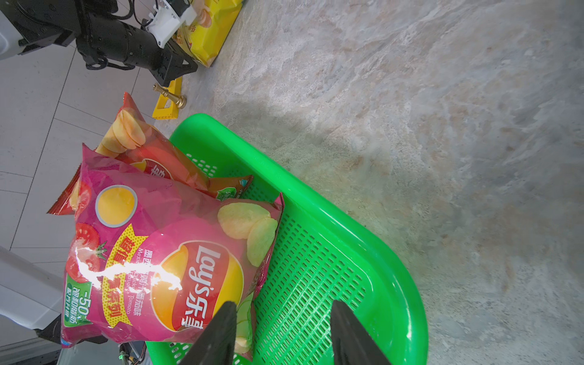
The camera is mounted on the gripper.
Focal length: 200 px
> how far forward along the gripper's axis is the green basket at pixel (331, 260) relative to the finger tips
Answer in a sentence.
The forward offset of the green basket at pixel (331, 260) from the gripper's fingertips along the tool axis is 13.2 cm.
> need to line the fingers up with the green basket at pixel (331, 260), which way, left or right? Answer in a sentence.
Relative to the end effector, the green basket at pixel (331, 260) falls on the right.
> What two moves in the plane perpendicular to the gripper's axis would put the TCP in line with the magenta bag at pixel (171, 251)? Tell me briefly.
It's 10.9 cm to the left and 4.7 cm down.
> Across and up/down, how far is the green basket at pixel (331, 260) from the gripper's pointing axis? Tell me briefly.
Move 5.9 cm to the right and 9.6 cm down.
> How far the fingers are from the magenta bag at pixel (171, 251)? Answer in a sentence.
The gap from the gripper tips to the magenta bag at pixel (171, 251) is around 14.9 cm.
